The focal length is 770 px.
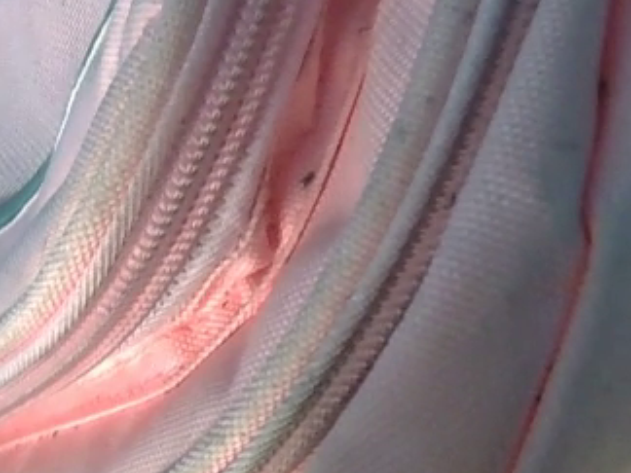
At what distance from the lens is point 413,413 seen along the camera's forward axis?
7.6 cm

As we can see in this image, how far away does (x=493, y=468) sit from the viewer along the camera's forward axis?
0.074 m

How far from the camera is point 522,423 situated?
0.250 ft

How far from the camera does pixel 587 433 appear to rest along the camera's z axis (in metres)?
0.077

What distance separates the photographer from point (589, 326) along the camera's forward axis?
7.8cm

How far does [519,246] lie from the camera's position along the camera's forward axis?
0.078 metres

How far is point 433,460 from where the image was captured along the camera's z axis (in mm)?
74
